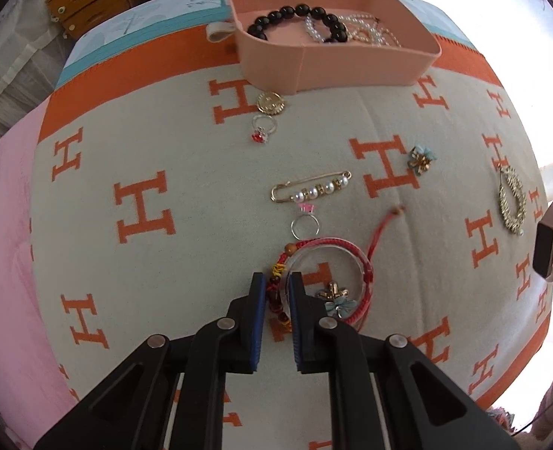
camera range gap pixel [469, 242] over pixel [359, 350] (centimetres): 8.0
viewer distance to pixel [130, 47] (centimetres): 15.6
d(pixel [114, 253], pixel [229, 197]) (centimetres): 9.4
